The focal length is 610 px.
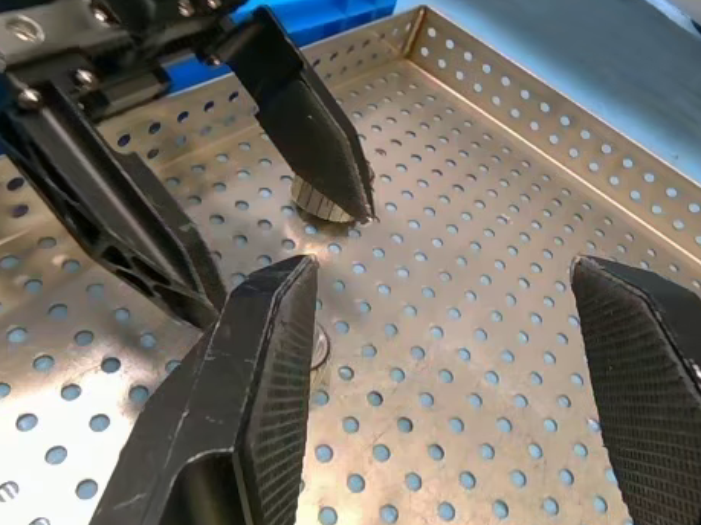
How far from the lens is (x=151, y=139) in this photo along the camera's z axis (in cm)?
25.6

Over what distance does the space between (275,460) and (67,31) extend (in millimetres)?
120

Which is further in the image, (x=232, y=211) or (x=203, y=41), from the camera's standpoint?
(x=232, y=211)

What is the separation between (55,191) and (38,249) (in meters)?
0.087

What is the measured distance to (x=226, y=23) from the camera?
19.0cm

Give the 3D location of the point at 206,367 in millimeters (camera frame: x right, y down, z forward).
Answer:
(-17, 12, 71)

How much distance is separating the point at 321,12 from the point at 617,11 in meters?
0.412

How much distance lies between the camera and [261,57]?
201mm

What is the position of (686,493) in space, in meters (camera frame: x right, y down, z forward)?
(0.038, 0.026, 0.066)

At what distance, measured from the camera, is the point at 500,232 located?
0.306 metres

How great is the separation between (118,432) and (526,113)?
28.5 centimetres

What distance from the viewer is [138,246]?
0.146 meters

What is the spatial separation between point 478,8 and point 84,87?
43.5cm

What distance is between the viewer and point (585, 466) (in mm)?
232

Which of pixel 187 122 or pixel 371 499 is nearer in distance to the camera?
pixel 371 499

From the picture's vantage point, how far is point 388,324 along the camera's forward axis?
25.1 centimetres

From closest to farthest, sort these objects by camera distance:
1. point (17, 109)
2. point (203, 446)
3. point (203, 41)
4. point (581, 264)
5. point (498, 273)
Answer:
point (203, 446)
point (581, 264)
point (17, 109)
point (203, 41)
point (498, 273)

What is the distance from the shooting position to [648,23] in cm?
58.5

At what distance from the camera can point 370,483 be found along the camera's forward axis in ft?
0.679

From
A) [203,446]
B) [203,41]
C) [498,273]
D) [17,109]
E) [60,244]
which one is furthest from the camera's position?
[498,273]

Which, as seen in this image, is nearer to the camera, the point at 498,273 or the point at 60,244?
the point at 60,244

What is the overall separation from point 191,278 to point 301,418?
7.2 cm

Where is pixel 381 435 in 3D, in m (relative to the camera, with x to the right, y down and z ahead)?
(0.011, 0.062, 0.219)
